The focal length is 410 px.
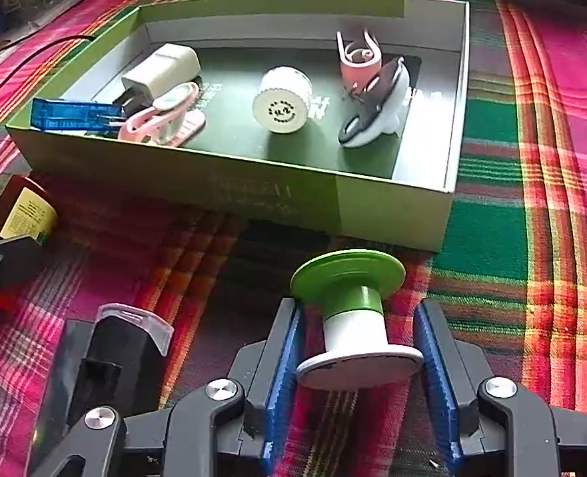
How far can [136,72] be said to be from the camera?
0.224 metres

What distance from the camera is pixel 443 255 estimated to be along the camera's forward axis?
0.145 metres

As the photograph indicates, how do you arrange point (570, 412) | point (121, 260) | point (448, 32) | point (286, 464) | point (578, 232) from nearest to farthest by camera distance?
1. point (570, 412)
2. point (286, 464)
3. point (578, 232)
4. point (121, 260)
5. point (448, 32)

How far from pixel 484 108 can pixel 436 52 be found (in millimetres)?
53

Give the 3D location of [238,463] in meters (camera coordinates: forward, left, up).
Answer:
(0.072, 0.012, -0.044)

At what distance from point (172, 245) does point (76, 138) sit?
2.79 inches

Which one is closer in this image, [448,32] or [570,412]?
[570,412]

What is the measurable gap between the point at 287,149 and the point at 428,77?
0.300 ft

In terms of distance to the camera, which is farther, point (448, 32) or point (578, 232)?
point (448, 32)

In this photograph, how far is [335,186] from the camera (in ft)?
0.443

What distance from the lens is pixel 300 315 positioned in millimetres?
115

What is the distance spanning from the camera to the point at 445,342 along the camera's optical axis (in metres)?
0.093

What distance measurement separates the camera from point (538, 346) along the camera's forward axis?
0.386 ft

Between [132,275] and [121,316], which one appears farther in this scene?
[132,275]

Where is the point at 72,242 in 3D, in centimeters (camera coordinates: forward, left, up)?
(18.0, 10.9, -0.4)

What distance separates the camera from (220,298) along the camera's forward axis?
151mm

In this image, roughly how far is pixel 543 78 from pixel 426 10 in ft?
0.272

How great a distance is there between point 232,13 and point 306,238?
0.603ft

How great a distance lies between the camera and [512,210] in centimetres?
15.1

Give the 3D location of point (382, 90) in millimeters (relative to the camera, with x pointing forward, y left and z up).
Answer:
(159, -36, 61)

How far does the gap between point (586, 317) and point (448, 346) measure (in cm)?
7.2

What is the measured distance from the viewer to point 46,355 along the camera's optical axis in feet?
0.480

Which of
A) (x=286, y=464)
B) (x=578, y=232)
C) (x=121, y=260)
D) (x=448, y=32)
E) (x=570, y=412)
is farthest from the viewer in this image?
(x=448, y=32)
